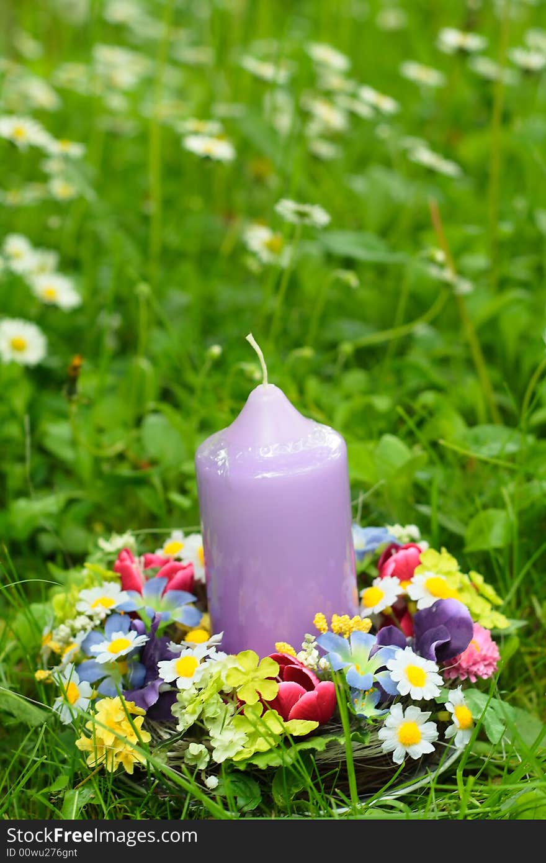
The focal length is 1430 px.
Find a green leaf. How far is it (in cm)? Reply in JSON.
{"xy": [360, 247], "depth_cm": 85.7}
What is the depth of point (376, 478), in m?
0.657
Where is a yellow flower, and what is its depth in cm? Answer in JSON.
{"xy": [115, 735], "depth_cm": 51.9}
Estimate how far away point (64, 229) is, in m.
1.015
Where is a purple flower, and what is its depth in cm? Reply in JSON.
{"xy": [151, 675], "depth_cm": 54.6}
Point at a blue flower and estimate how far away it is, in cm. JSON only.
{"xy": [113, 668], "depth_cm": 55.4}
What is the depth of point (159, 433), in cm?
73.9
